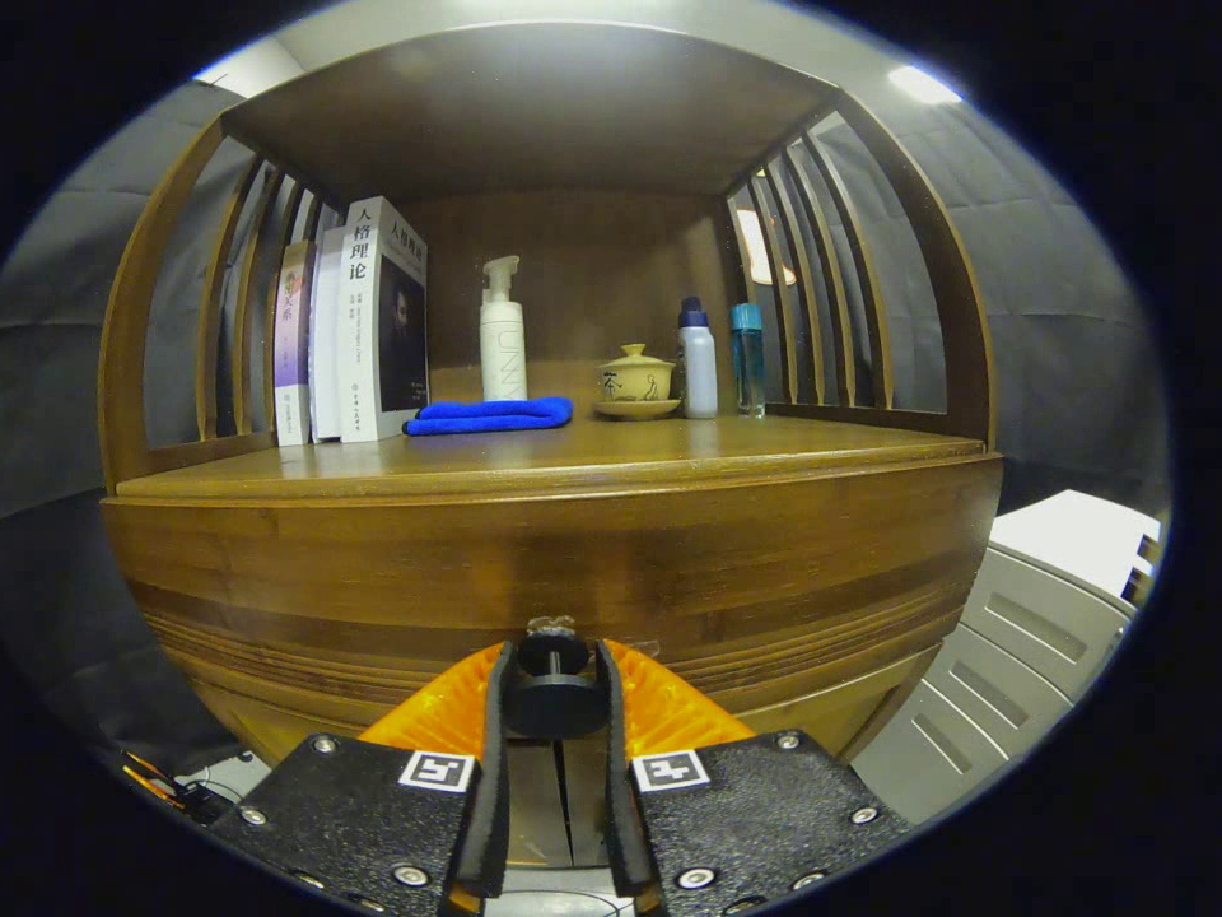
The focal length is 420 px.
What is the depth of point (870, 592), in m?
0.148
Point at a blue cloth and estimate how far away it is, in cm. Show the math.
Location: (546, 412)
Edge pixels: (408, 420), (572, 411)
Size in the image = sqrt((572 - 408)**2 + (420 - 411)**2) = 164 px
Real size ~ 14.4 cm
Depth = focal length * real size / size in the image = 420 * 14.4 / 164 = 36.9 cm
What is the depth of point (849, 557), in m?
0.145
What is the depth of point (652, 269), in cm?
45.7
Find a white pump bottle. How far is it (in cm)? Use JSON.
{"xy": [500, 310], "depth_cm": 36.7}
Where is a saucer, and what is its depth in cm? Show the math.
Location: (620, 409)
Edge pixels: (596, 411), (674, 409)
Size in the image = sqrt((674 - 596)**2 + (411 - 409)**2) = 78 px
Real size ~ 7.5 cm
Depth = focal length * real size / size in the image = 420 * 7.5 / 78 = 40.4 cm
